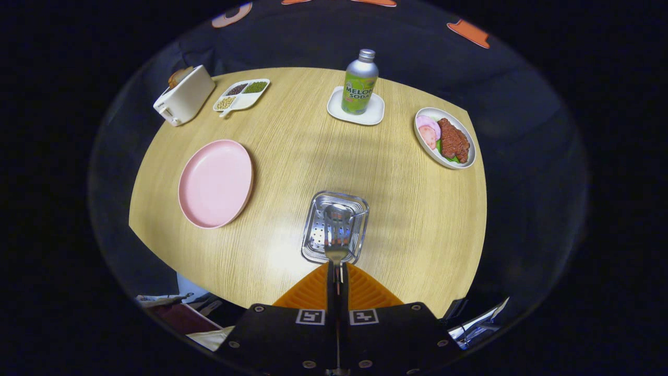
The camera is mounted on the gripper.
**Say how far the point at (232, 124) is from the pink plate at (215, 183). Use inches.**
around 7.2 in

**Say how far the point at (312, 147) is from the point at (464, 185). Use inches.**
around 14.9 in

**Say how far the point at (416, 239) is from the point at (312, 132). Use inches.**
around 13.1 in

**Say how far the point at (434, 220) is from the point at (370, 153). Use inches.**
around 8.3 in

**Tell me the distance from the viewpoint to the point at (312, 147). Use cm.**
around 33.8 cm

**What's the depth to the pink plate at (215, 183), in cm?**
around 29.4 cm

